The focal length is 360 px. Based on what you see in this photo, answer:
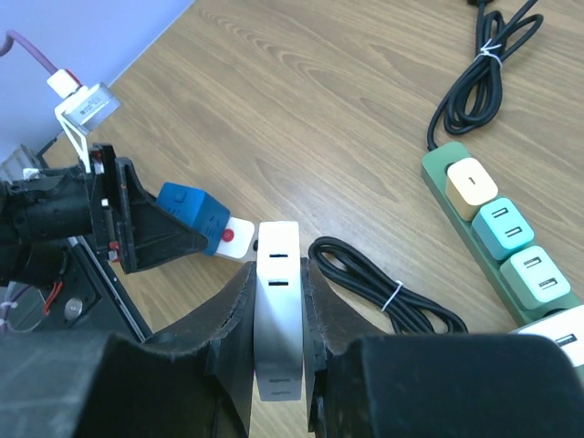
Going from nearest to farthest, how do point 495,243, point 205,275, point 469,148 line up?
point 495,243
point 469,148
point 205,275

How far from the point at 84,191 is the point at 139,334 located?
8.42 inches

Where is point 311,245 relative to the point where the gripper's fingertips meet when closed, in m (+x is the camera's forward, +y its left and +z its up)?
(0.241, -0.024, -0.006)

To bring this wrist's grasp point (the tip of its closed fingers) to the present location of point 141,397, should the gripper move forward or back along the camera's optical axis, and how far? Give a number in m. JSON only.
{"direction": "back", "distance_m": 0.108}

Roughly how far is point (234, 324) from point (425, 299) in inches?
11.75

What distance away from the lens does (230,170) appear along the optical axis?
488 millimetres

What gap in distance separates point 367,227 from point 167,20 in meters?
0.579

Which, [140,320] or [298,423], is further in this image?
[140,320]

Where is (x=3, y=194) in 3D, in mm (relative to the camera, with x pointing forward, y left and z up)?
(265, 216, 20)

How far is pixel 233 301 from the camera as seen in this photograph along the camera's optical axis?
98mm

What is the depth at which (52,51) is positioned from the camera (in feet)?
1.969

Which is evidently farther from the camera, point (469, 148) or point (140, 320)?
point (140, 320)

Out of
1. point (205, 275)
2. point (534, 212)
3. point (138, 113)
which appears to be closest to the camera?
point (534, 212)

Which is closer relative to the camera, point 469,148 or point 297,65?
point 469,148

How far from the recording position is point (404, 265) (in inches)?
14.67

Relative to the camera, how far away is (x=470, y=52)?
1.418 ft

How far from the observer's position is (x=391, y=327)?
0.356 m

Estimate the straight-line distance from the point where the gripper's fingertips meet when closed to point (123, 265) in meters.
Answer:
0.219

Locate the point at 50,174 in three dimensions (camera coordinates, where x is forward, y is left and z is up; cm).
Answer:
(35.1, 23.9, 4.6)

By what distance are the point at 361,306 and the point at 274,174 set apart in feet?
0.649

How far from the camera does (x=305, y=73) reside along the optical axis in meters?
0.504

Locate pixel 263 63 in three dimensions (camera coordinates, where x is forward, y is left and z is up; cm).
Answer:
(53.6, 4.5, 23.6)

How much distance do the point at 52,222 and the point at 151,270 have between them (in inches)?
7.08

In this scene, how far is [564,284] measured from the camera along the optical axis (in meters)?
0.257

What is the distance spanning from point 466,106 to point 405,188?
0.400 ft

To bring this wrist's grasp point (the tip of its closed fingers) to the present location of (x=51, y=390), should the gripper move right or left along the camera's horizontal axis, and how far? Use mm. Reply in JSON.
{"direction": "left", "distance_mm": 16}

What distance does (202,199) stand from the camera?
37.0cm
